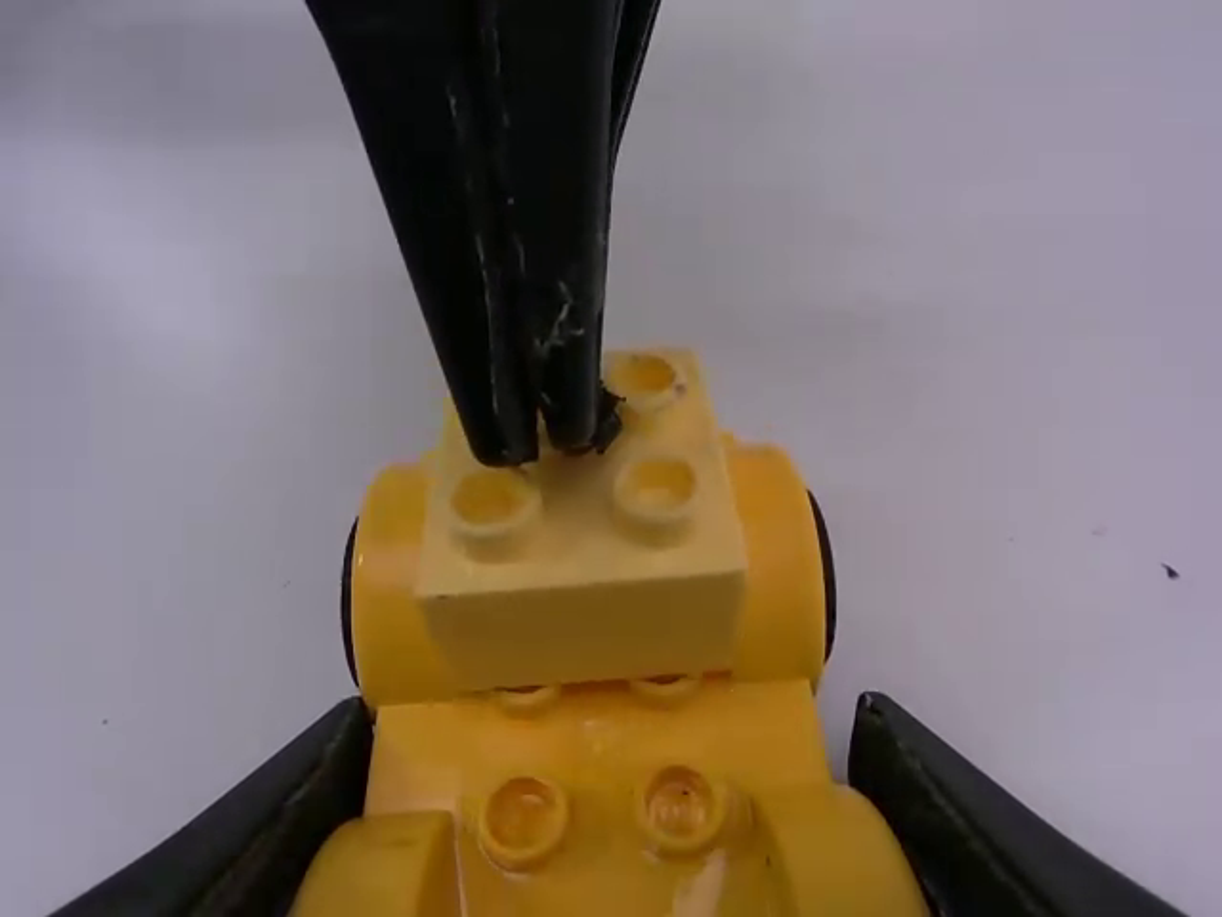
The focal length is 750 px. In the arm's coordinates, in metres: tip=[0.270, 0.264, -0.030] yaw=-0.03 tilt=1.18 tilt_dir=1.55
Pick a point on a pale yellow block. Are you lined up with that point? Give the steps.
Pale yellow block: at (583, 574)
Going straight down, the gripper lands at: (618, 741)
Offset right in the image ≈ -0.003 m
Offset up in the image ≈ 0.004 m
Image right, in the arm's axes = (cos(yaw), sin(yaw)) = (cos(-0.03), sin(-0.03)) = (1.000, -0.030)
Image up, in the arm's axes = (-sin(yaw), cos(yaw)) = (0.030, 1.000)
Move = offset right · image right + offset up · image up = -0.003 · (1.000, -0.030) + 0.004 · (0.030, 1.000) = (-0.003, 0.004) m
New position = tip + move = (0.270, 0.264) + (-0.003, 0.004) = (0.267, 0.268) m
Distance to move = √((-0.003)² + 0.004²) = 0.005 m
Lined up (within 0.02 m)? 0.005 < 0.02, so yes
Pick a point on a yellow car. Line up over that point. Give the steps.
Yellow car: at (590, 734)
Going straight down, the gripper lands at: (618, 741)
Offset right in the image ≈ -0.004 m
Offset up in the image ≈ -0.003 m
Image right, in the arm's axes = (cos(yaw), sin(yaw)) = (cos(-0.03), sin(-0.03)) = (1.000, -0.030)
Image up, in the arm's axes = (-sin(yaw), cos(yaw)) = (0.030, 1.000)
Move = offset right · image right + offset up · image up = -0.004 · (1.000, -0.030) + (-0.003) · (0.030, 1.000) = (-0.004, -0.003) m
New position = tip + move = (0.270, 0.264) + (-0.004, -0.003) = (0.266, 0.261) m
Distance to move = √((-0.004)² + (-0.003)²) = 0.005 m
Lined up already (within 0.02 m)? 0.005 < 0.02, so yes
